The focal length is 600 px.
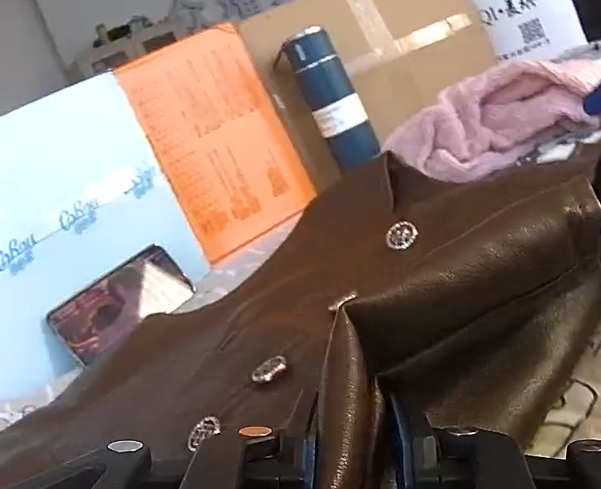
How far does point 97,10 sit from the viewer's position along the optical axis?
4.130 meters

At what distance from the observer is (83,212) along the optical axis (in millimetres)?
624

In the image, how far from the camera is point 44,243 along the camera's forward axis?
58.8 centimetres

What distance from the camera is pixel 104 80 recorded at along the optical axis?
2.172 ft

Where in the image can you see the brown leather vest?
(435,260)

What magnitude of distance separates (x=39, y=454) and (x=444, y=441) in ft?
0.990

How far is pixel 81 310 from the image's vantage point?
1.953 feet

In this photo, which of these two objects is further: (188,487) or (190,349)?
(190,349)

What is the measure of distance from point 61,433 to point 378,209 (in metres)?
0.298

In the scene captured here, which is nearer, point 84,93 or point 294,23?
point 84,93

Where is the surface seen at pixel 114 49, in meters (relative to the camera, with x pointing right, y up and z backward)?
(-1.354, 1.388, -3.985)

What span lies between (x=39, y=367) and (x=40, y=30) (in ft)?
13.824

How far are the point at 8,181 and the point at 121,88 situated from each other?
184mm

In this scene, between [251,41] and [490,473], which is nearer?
[490,473]

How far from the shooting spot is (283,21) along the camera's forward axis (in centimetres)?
82.0

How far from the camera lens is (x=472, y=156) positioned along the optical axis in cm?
51.6

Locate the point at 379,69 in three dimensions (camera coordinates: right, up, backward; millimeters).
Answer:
(117, 267, -878)

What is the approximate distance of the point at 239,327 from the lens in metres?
0.396
